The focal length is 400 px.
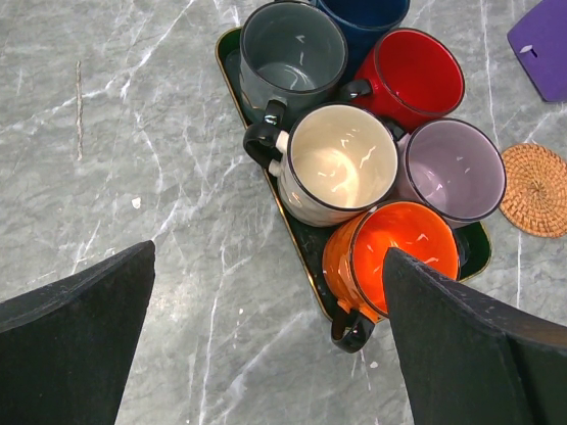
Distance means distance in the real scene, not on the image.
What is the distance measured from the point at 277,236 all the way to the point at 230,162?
85mm

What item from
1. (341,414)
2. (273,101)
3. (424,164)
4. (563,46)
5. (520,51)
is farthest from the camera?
(520,51)

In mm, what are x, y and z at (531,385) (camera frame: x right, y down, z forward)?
(37, 26, 59)

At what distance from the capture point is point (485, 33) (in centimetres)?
48.6

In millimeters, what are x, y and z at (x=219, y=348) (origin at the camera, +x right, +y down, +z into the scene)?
(-55, 116, 340)

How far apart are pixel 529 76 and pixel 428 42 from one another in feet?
0.691

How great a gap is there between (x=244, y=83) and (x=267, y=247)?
147 millimetres

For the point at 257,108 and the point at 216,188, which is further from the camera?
the point at 216,188

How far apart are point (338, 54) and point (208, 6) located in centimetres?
18.2

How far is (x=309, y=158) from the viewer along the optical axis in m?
0.375

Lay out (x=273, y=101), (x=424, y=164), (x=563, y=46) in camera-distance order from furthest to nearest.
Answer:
(x=563, y=46)
(x=424, y=164)
(x=273, y=101)

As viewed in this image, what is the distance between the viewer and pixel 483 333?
7.3 cm

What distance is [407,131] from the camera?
33.8 cm

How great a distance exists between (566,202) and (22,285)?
21.26 inches

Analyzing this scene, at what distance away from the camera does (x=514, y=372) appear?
63mm

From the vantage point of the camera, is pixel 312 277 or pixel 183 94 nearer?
pixel 312 277

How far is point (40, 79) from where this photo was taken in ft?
1.237

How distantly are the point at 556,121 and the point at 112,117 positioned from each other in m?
0.494

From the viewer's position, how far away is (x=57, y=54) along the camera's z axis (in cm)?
38.7

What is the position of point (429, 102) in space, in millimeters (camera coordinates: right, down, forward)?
(138, -104, 374)

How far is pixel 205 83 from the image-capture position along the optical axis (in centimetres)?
40.5

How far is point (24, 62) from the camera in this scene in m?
0.379

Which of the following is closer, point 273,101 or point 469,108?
point 273,101
